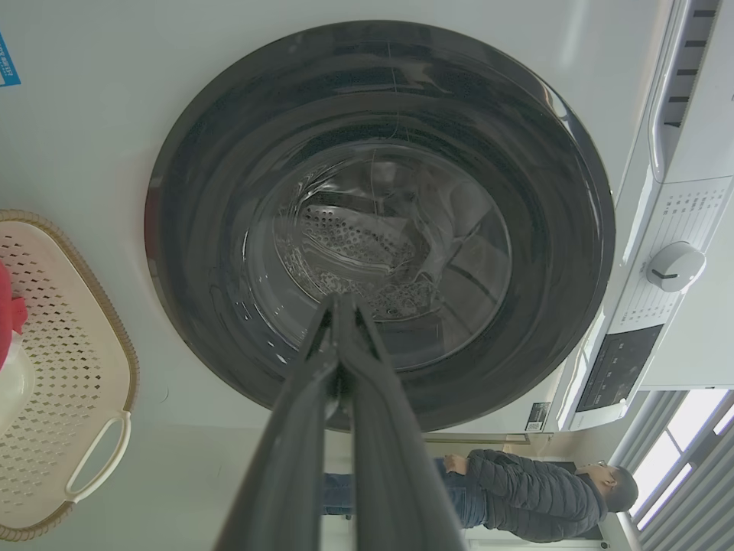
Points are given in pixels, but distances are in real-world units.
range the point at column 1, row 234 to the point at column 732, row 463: 295 cm
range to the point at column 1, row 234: 33 cm
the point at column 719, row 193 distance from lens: 40 cm
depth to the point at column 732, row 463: 193 cm
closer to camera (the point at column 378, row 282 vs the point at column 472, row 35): the point at column 472, row 35
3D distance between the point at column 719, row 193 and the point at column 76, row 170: 66 cm
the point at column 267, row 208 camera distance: 39 cm
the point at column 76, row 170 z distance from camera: 36 cm
